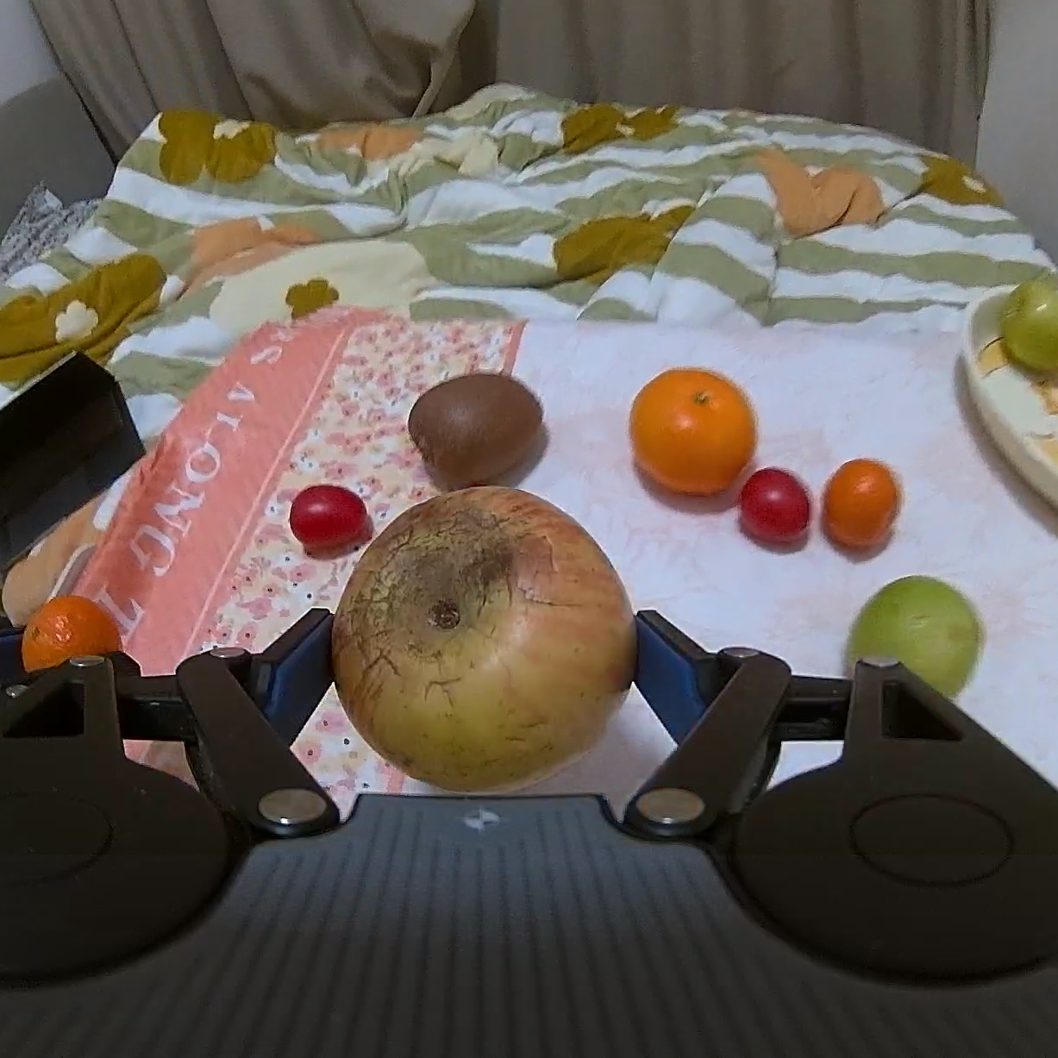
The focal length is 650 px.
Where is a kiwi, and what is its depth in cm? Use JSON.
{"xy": [475, 429], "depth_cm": 28.6}
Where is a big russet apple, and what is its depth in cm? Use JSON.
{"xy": [484, 634], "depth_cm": 11.0}
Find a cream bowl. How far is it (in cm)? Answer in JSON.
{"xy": [1023, 447], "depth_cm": 22.3}
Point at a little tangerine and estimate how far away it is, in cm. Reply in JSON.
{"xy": [860, 504], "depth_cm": 22.9}
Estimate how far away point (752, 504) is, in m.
0.251
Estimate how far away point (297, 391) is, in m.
0.373
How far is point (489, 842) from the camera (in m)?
0.053
